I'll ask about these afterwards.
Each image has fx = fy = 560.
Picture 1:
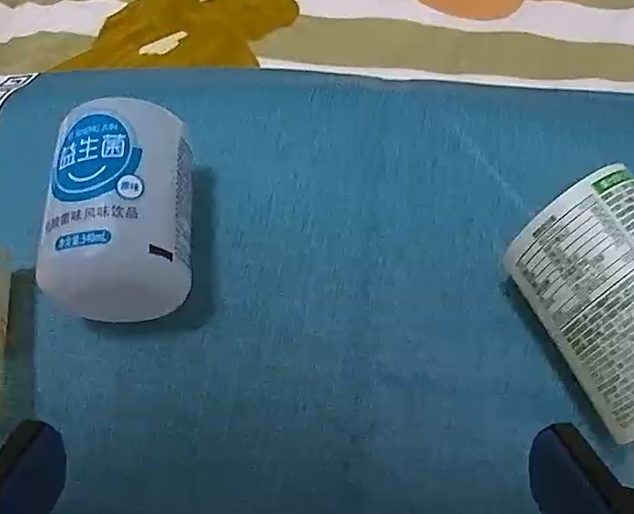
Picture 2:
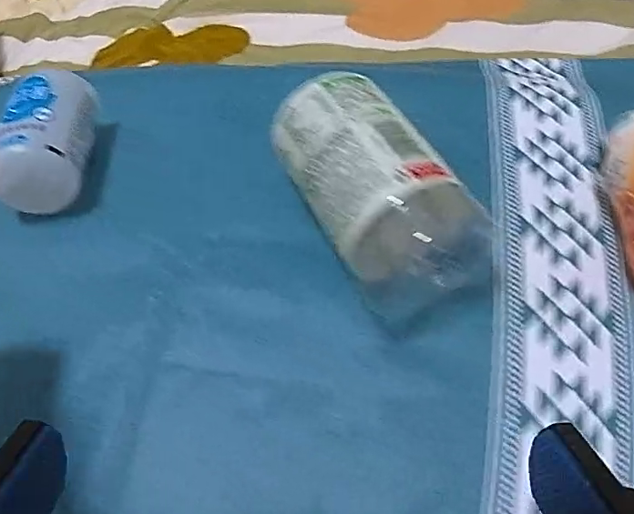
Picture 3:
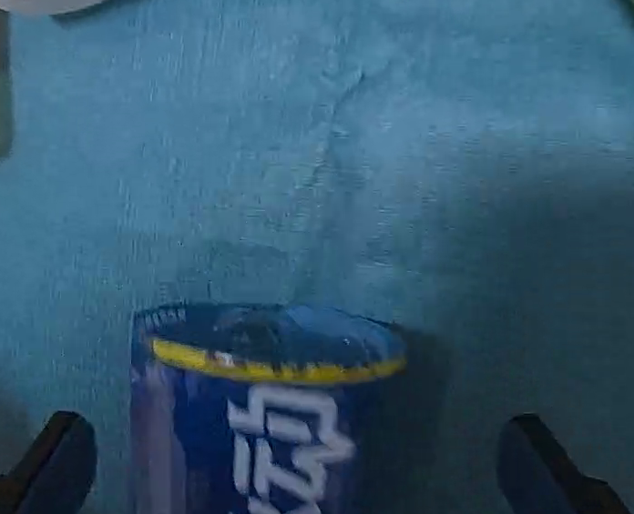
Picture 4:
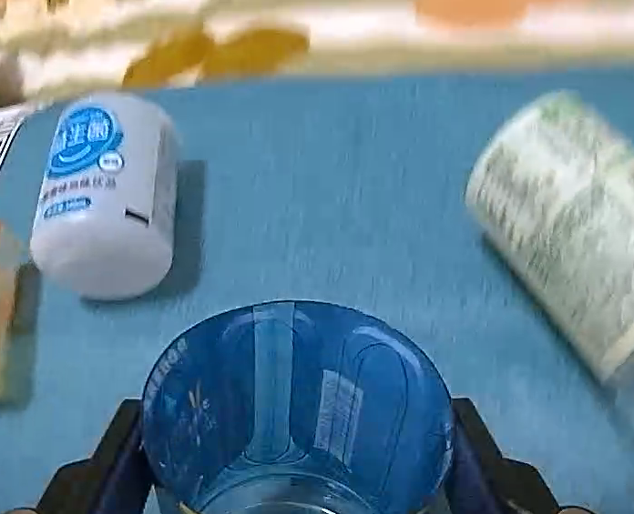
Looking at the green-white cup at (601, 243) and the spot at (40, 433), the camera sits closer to the green-white cup at (601, 243).
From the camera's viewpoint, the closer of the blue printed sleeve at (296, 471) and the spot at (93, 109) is the blue printed sleeve at (296, 471).
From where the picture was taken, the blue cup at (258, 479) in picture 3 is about four inches away.
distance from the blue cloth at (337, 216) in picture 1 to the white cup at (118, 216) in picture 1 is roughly four inches
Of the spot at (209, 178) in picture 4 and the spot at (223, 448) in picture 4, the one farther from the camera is the spot at (209, 178) in picture 4.
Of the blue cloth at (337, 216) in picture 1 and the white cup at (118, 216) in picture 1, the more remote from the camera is the blue cloth.
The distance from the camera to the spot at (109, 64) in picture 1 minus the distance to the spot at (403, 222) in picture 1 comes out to twelve inches.
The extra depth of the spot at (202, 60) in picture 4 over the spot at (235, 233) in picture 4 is fifteen inches.
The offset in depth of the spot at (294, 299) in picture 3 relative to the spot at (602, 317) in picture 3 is one inch.
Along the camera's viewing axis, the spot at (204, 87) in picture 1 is eleven inches out.
